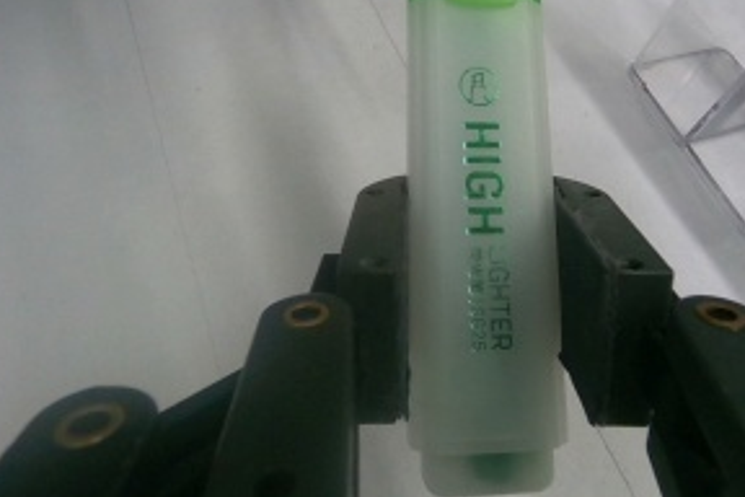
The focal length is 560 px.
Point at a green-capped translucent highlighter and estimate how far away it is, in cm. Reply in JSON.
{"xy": [487, 430], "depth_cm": 7.3}
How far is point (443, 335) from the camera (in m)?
0.075
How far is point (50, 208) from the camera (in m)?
0.165
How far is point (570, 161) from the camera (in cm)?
21.0
